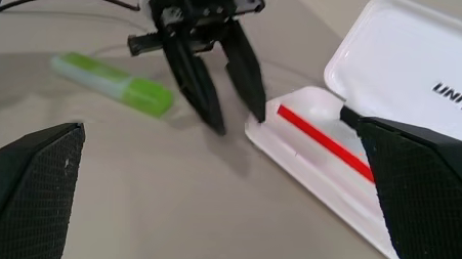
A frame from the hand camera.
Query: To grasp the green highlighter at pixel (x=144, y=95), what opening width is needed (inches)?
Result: 0.9 in
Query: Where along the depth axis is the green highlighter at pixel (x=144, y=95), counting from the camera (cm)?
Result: 31.6 cm
